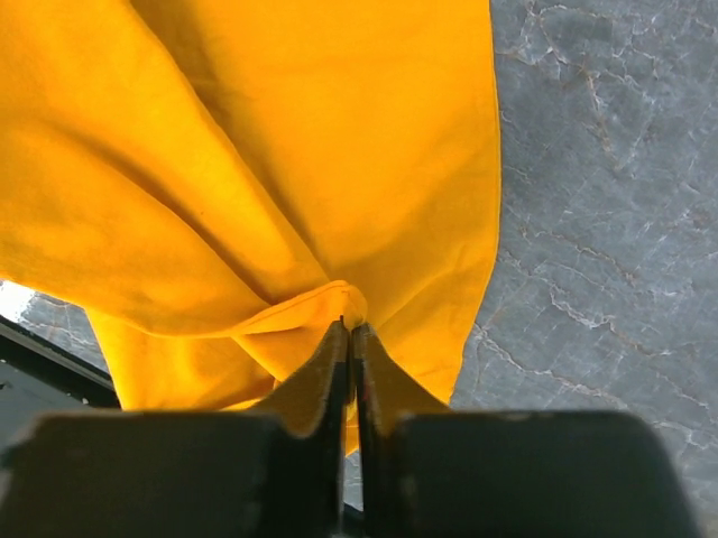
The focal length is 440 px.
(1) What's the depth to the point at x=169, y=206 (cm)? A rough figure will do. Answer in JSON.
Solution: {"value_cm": 17}
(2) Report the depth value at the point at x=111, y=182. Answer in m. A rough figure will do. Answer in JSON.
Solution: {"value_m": 0.17}
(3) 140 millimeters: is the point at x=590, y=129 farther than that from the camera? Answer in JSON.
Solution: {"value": true}
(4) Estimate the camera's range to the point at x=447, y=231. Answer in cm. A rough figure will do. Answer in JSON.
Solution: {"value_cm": 20}
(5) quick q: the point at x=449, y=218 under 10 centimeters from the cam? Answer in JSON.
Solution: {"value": false}
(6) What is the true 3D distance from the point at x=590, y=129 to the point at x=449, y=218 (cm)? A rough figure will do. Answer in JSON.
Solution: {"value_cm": 7}
